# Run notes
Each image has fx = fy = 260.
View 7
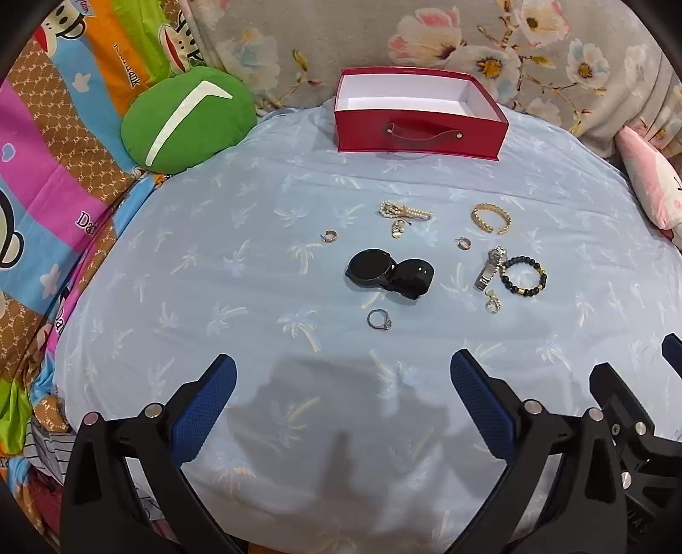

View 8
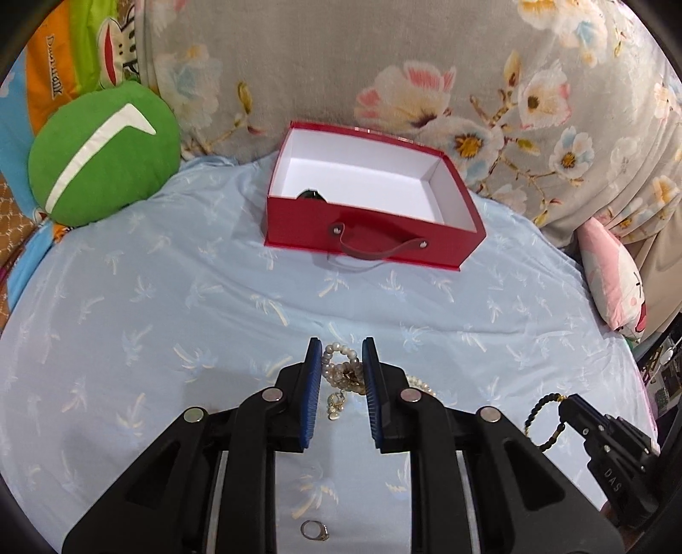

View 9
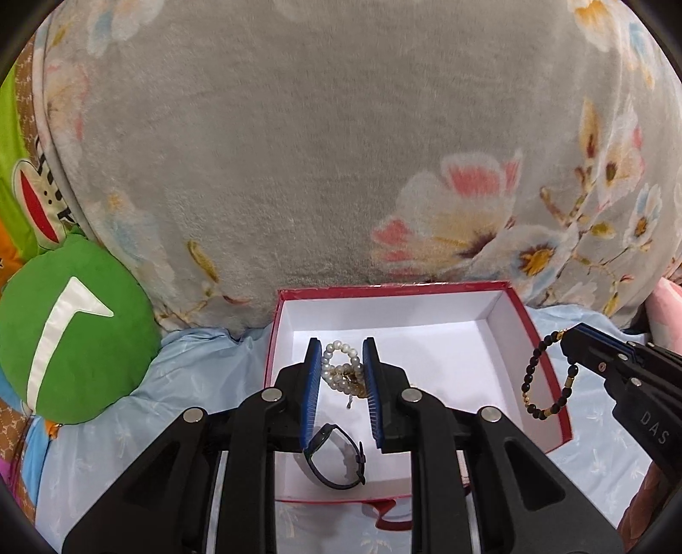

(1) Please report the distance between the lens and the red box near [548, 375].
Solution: 23 cm
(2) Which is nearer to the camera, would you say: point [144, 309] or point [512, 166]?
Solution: point [512, 166]
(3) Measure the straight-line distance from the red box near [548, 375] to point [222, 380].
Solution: 42 cm
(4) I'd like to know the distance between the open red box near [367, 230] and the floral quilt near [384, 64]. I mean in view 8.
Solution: 32 cm
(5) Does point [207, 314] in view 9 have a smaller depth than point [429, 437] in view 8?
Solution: no
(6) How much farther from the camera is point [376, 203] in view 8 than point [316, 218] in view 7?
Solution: 13 cm
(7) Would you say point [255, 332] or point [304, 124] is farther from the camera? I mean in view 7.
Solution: point [304, 124]
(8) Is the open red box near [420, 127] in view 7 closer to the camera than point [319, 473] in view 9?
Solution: no
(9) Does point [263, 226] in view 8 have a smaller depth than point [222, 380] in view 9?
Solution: no
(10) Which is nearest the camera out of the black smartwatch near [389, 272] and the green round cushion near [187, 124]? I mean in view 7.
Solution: the black smartwatch
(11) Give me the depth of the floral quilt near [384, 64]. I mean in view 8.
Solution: 35 cm
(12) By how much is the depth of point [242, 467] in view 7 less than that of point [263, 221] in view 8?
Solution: 22 cm
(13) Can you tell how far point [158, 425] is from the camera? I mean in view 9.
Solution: 26 cm
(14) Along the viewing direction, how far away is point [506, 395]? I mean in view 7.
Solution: 7 cm
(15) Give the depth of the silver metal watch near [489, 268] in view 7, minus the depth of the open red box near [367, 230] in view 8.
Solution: -9 cm
